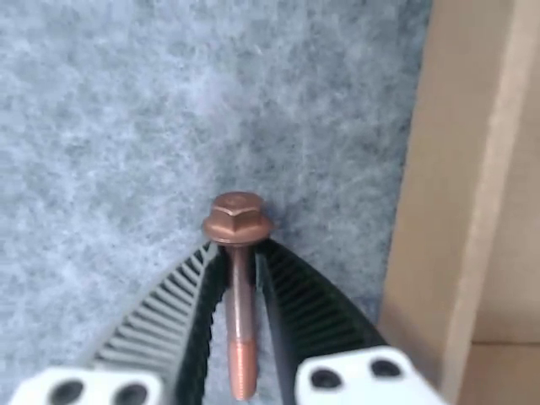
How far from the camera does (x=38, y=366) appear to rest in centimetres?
12.9

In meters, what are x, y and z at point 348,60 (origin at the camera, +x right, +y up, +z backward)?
(0.023, 0.041, -0.110)

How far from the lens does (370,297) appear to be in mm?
129

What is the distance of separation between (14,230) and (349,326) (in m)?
0.102

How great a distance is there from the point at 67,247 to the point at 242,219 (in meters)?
0.058

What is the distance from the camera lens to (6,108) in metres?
0.107

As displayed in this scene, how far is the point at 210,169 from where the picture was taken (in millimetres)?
115

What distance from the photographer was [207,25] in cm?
10.5

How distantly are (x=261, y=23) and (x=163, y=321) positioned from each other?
8.2 centimetres

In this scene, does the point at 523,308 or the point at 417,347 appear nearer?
the point at 417,347

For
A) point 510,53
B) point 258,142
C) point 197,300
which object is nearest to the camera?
point 510,53

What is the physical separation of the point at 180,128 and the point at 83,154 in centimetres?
2.9

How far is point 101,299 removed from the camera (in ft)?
0.406

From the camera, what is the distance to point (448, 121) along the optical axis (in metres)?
0.091

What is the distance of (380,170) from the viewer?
4.66 inches

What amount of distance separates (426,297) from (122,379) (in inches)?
2.82

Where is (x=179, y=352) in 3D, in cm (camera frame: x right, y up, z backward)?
(-1.9, -3.1, -7.9)

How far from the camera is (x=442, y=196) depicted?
0.091 meters

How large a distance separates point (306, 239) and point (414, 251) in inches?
1.30

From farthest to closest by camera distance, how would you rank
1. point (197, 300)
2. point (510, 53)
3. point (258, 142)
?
point (258, 142) → point (197, 300) → point (510, 53)

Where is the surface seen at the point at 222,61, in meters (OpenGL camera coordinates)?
(-0.013, 0.040, -0.108)

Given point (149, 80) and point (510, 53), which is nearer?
point (510, 53)

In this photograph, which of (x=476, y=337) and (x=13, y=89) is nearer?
(x=13, y=89)
